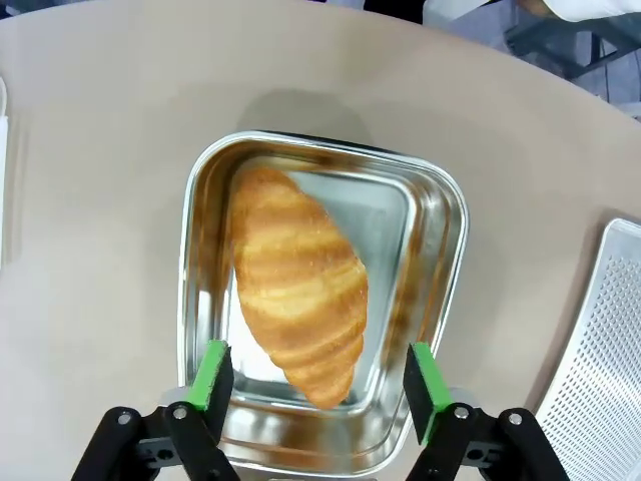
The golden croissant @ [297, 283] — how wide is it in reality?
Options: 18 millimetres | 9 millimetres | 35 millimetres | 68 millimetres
68 millimetres

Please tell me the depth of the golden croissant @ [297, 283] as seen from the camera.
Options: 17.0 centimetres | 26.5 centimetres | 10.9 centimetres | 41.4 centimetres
17.0 centimetres

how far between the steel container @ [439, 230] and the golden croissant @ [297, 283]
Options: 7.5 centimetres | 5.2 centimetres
7.5 centimetres

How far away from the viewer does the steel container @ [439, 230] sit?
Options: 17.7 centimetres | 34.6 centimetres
17.7 centimetres

